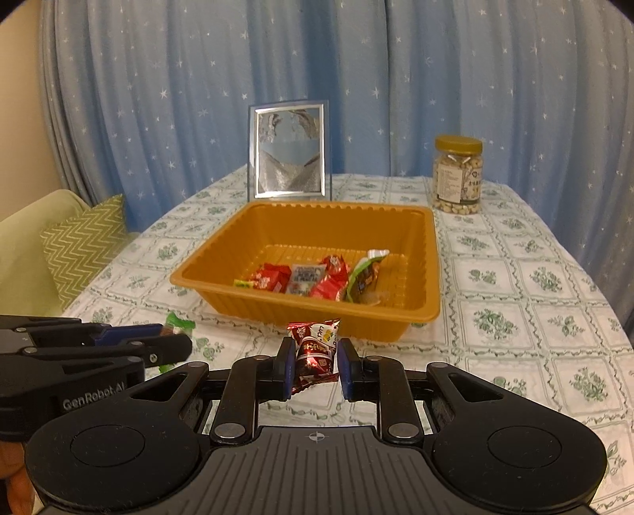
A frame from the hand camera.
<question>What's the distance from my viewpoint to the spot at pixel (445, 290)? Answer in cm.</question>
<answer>33.9 cm</answer>
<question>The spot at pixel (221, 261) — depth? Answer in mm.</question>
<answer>369 mm</answer>
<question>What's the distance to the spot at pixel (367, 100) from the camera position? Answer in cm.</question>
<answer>65.0 cm</answer>
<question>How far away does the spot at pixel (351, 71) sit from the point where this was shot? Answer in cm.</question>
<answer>60.9 cm</answer>
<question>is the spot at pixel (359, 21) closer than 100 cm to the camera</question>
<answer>yes</answer>
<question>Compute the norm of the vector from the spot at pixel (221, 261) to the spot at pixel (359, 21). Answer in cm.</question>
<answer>65.5 cm</answer>
